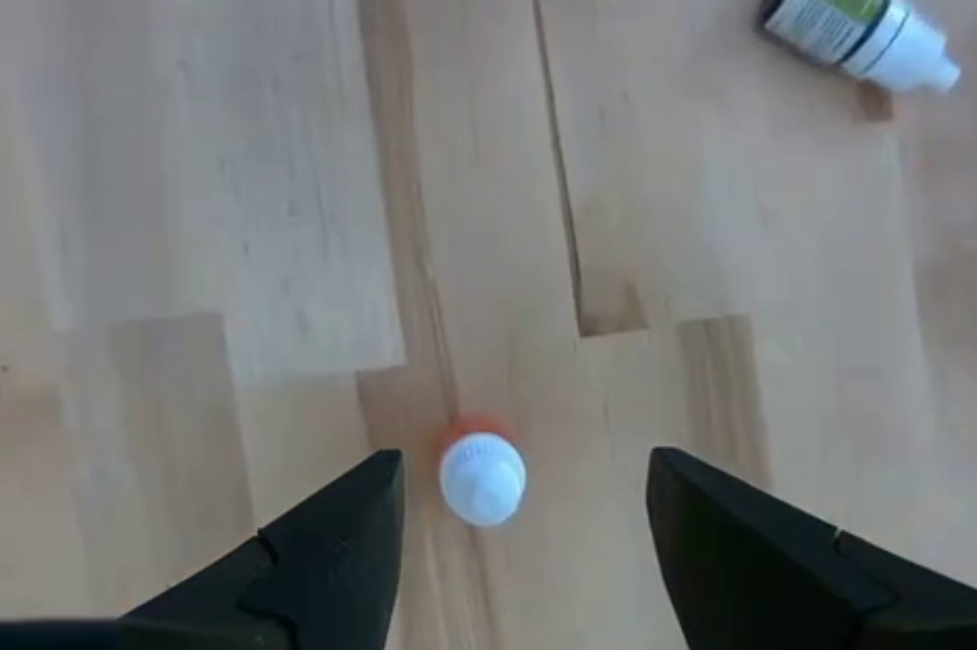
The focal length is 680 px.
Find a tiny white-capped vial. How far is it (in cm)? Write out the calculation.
Location: (483, 476)
Endpoints: (483, 432), (483, 526)
Size in the image = 526 − 432 = 94 px
True size ≈ 1.8 cm
Distance from the camera = focal length × true size / size in the image = 680 × 1.8 / 94 = 13.0 cm
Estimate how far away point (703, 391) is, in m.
0.171
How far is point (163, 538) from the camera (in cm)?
16.9
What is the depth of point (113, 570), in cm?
16.9
